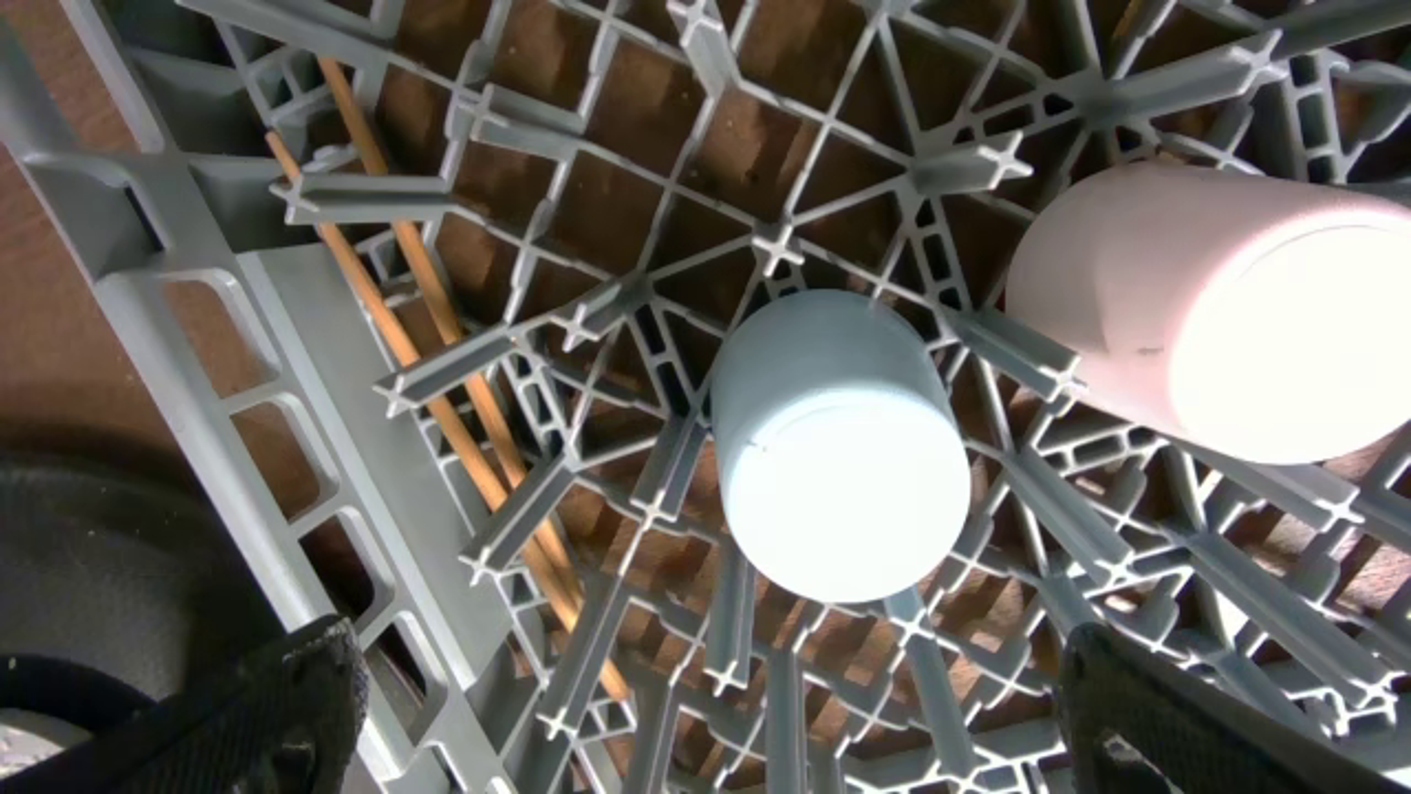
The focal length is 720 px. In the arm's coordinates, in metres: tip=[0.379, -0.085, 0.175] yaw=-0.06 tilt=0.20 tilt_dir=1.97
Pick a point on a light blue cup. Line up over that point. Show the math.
Light blue cup: at (838, 444)
Spot straight below the gripper: (729, 464)
Error right in the picture ≈ 0.025 m
Error up in the picture ≈ 0.006 m
Picture right, in the arm's axes = (cos(yaw), sin(yaw)) = (cos(-0.06), sin(-0.06)) = (0.998, -0.060)
Picture up, in the arm's axes = (-sin(yaw), cos(yaw)) = (0.060, 0.998)
Move = error right × picture right + error up × picture up = 0.025 × (0.998, -0.060) + 0.006 × (0.060, 0.998) = (0.025, 0.004) m
Goal = tip + move = (0.379, -0.085) + (0.025, 0.004) = (0.404, -0.081) m
Length of the move = √(0.025² + 0.004²) = 0.025 m
Lined up before moving (within 0.02 m)? 0.025 ≥ 0.02, so no
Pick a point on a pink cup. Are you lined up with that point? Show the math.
Pink cup: at (1202, 290)
Spot straight below the gripper: (729, 464)
Error right in the picture ≈ 0.098 m
Error up in the picture ≈ 0.043 m
Picture right, in the arm's axes = (cos(yaw), sin(yaw)) = (cos(-0.06), sin(-0.06)) = (0.998, -0.060)
Picture up, in the arm's axes = (-sin(yaw), cos(yaw)) = (0.060, 0.998)
Move = error right × picture right + error up × picture up = 0.098 × (0.998, -0.060) + 0.043 × (0.060, 0.998) = (0.100, 0.037) m
Goal = tip + move = (0.379, -0.085) + (0.100, 0.037) = (0.479, -0.048) m
Length of the move = √(0.100² + 0.037²) = 0.107 m
Lined up (within 0.02 m)? 0.107 ≥ 0.02, so no
